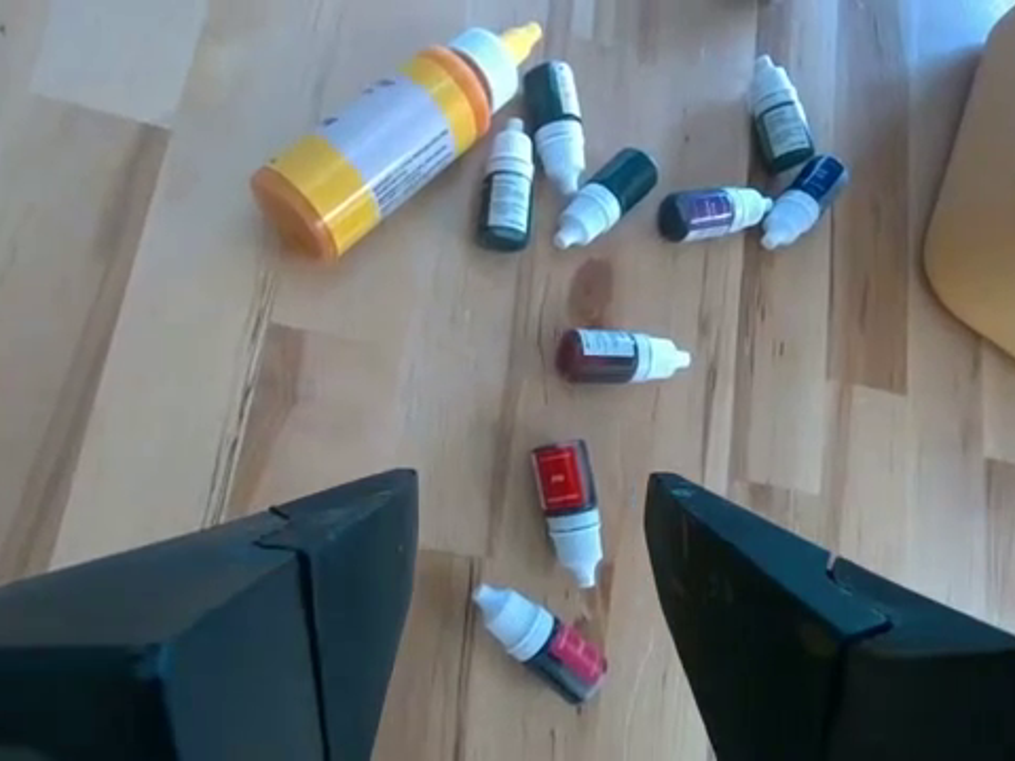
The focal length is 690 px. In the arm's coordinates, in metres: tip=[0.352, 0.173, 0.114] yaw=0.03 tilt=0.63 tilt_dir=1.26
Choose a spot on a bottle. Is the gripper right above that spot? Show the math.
Bottle: pixel (375, 151)
Where the gripper would land: (417, 522)
Gap right in the image ≈ -0.022 m
Gap up in the image ≈ 0.110 m
Image right, in the arm's axes = (cos(yaw), sin(yaw)) = (cos(0.03), sin(0.03)) = (1.000, 0.030)
Image up, in the arm's axes = (-sin(yaw), cos(yaw)) = (-0.030, 1.000)
Move = gap right × image right + gap up × image up = -0.022 × (1.000, 0.030) + 0.110 × (-0.030, 1.000) = (-0.025, 0.109) m
New position = tip + move = (0.352, 0.173) + (-0.025, 0.109) = (0.327, 0.282) m
Distance to move = √((-0.025)² + 0.109²) = 0.112 m
Lined up (within 0.02 m)? 0.112 ≥ 0.02, so no
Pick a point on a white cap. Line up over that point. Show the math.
White cap: pixel (517, 620)
Where the gripper would land: (417, 522)
Gap right in the image ≈ 0.030 m
Gap up in the image ≈ -0.030 m
Image right, in the arm's axes = (cos(yaw), sin(yaw)) = (cos(0.03), sin(0.03)) = (1.000, 0.030)
Image up, in the arm's axes = (-sin(yaw), cos(yaw)) = (-0.030, 1.000)
Move = gap right × image right + gap up × image up = 0.030 × (1.000, 0.030) + (-0.030) × (-0.030, 1.000) = (0.031, -0.029) m
New position = tip + move = (0.352, 0.173) + (0.031, -0.029) = (0.383, 0.144) m
Distance to move = √(0.031² + (-0.029)²) = 0.042 m
Already lined up (within 0.02 m)? 0.042 ≥ 0.02, so no
